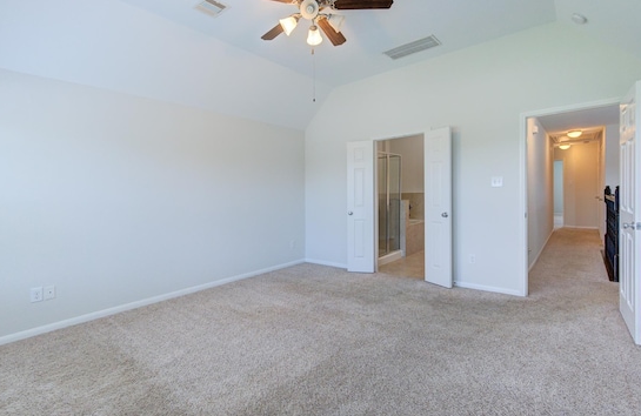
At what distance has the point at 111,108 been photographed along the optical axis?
3.31 m

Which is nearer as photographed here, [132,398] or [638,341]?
[132,398]

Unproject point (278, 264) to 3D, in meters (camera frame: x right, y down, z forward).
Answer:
(-0.71, 0.94, 5.28)

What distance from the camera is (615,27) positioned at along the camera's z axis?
8.73 ft

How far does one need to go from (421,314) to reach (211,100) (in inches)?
142

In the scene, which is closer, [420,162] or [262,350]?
[262,350]

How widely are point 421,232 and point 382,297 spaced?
3.31 metres

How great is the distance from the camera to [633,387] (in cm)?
201

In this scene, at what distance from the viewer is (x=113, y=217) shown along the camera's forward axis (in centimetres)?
338

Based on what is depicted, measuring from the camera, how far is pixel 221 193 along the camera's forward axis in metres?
4.43

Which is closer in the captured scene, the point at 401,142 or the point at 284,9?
the point at 284,9

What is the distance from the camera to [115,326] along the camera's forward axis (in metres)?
3.07

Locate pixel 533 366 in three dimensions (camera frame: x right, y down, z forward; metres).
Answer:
(1.48, 1.10, 2.26)

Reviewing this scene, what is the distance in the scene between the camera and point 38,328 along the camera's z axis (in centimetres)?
291

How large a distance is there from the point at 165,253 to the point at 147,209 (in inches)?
22.4

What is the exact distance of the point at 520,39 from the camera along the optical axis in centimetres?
353

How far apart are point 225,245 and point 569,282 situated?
4631 millimetres

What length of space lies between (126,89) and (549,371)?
454 centimetres

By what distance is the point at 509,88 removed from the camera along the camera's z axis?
12.0 feet

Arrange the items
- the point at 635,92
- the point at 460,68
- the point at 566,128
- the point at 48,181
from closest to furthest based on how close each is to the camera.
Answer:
the point at 635,92, the point at 48,181, the point at 460,68, the point at 566,128

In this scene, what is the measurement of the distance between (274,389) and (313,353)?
0.51 metres

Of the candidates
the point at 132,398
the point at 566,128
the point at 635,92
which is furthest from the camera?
the point at 566,128

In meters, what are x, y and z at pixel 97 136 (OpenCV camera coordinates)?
(-2.32, -0.74, 3.22)
